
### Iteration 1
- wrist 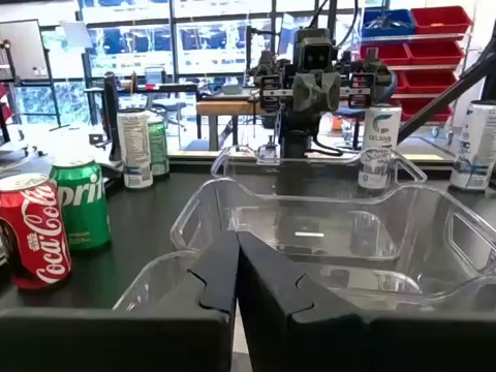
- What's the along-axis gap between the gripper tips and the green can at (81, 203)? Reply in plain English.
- I'd say 0.290 m.
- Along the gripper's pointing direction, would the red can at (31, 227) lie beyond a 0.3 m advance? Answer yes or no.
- no

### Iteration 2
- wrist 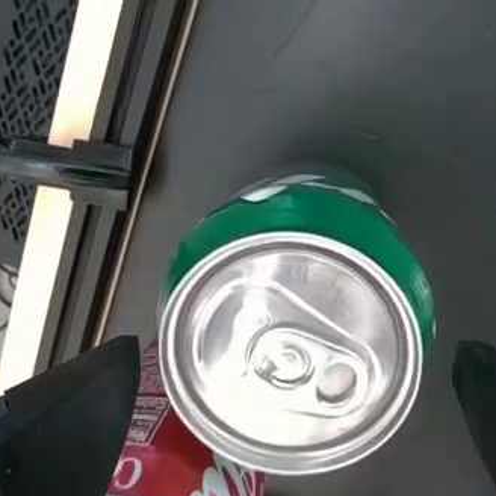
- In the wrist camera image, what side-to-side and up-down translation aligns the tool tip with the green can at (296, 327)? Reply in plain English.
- Move 0.002 m left and 0.013 m up.
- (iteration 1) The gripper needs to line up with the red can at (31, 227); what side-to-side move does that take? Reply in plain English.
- Something like 0.195 m left.

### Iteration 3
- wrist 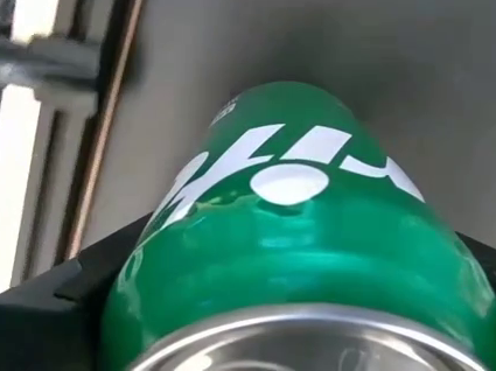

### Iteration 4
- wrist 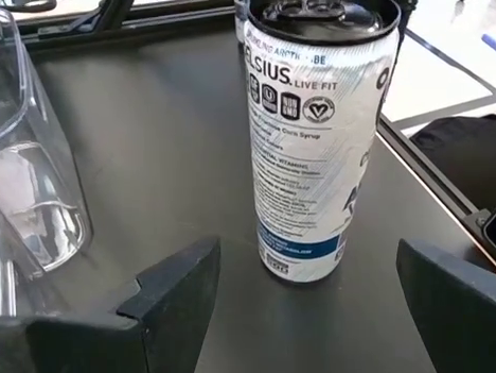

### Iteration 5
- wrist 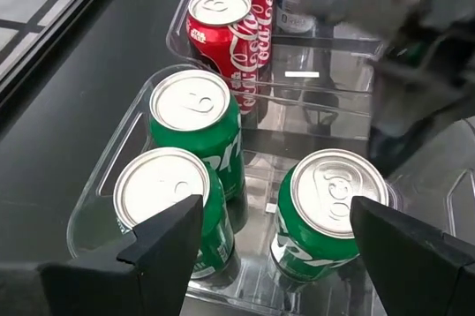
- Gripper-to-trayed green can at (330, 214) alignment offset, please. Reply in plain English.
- I'd say 0.031 m right and 0.023 m down.

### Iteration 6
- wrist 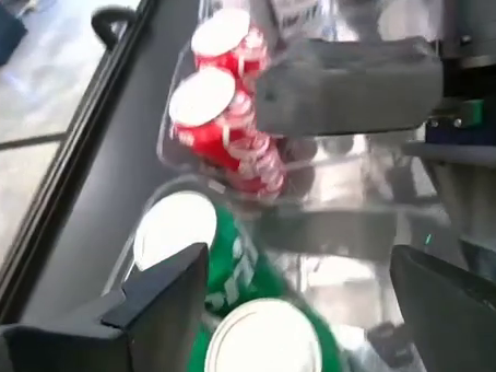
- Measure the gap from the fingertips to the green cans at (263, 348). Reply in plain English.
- It measures 0.069 m.
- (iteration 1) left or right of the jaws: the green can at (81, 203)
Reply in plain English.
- Hmm, left.
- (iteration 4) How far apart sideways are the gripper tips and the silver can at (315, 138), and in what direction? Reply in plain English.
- 0.003 m right to line up with the silver can at (315, 138).
